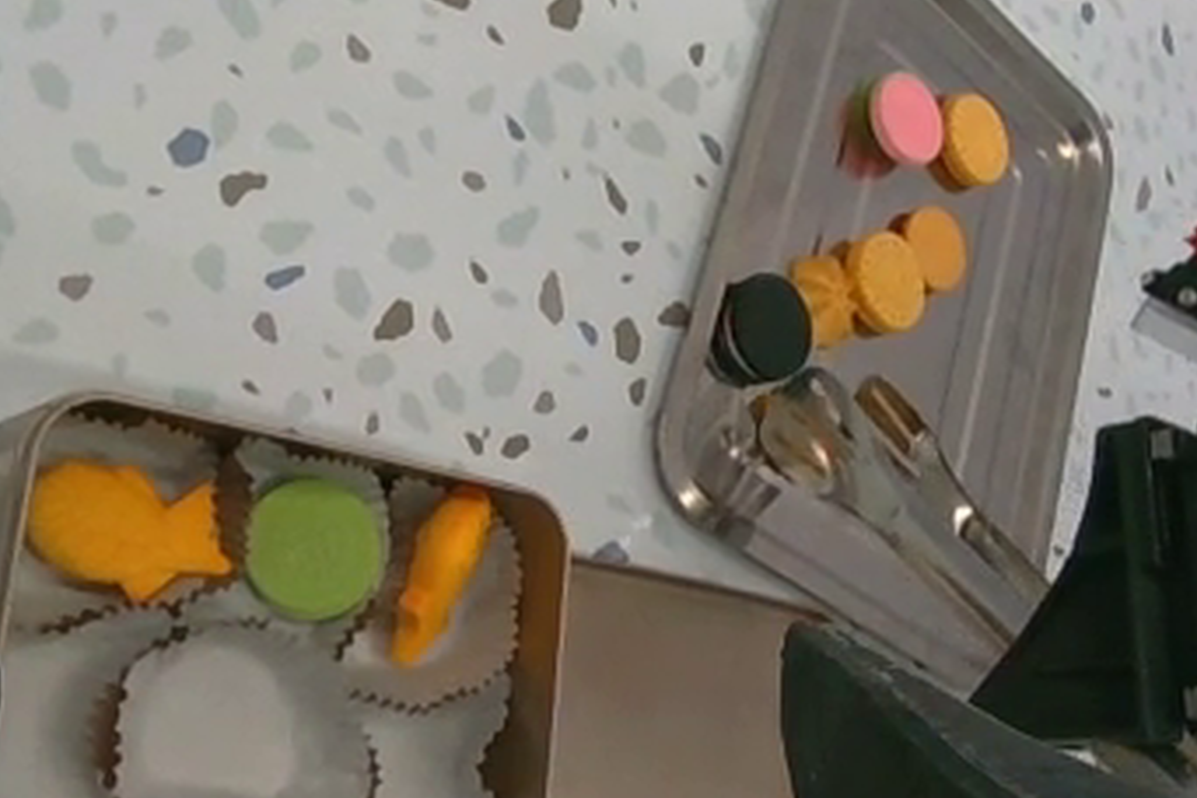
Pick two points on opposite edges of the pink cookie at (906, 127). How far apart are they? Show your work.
True size ~ 4.4 cm
Opposite edges: (906, 75), (906, 162)
Size in the image = 162 - 75 = 87 px
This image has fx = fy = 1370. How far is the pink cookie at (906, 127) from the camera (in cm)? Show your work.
Distance = focal length * true size / size in the image = 1370 * 4.4 / 87 = 69.3 cm
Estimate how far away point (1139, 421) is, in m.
0.429
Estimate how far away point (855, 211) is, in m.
0.647
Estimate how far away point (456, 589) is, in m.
0.453
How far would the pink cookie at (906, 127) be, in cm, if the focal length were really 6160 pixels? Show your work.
Distance = focal length * true size / size in the image = 6160 * 4.4 / 87 = 311.5 cm
